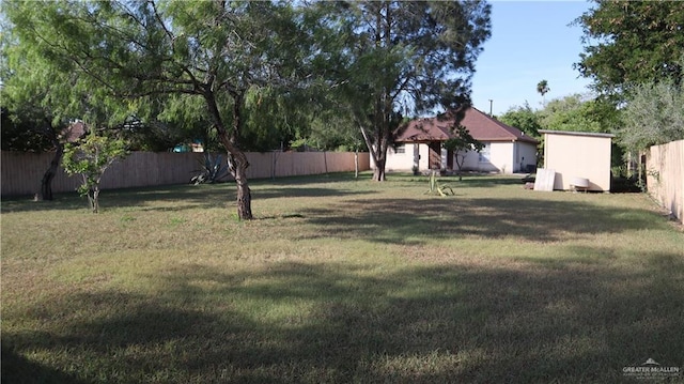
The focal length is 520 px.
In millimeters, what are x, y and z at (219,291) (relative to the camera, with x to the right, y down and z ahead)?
(-1370, 1112, 5852)

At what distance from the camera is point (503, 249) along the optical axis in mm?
8281

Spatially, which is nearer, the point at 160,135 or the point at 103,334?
the point at 103,334

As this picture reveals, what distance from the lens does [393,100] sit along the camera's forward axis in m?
26.4

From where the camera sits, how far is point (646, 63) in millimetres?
19484

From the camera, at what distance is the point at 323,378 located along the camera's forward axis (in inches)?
144

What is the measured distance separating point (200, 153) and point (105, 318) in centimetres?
2559

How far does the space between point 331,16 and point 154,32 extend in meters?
3.68

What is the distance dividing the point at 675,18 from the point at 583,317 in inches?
728

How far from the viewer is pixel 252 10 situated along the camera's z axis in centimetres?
985

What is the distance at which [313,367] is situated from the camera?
383 centimetres

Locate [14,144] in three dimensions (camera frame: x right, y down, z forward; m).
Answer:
(-11.88, -1.70, 18.95)

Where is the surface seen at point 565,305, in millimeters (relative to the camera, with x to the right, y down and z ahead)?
(2253, 1140, 5262)

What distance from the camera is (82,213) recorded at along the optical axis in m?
13.4

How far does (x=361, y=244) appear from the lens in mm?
8797

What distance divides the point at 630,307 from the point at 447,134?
34.4 m

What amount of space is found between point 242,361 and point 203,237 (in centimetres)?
602

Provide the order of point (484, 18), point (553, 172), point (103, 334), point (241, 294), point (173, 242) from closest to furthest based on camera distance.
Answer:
point (103, 334)
point (241, 294)
point (173, 242)
point (553, 172)
point (484, 18)

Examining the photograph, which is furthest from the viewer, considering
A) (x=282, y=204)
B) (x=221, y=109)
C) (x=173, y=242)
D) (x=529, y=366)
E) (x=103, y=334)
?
(x=282, y=204)

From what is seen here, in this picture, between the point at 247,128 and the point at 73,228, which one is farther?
the point at 247,128

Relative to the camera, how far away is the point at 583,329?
15.0 ft

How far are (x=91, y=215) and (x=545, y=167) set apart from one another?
55.1 ft

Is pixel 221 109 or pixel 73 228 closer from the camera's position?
pixel 73 228
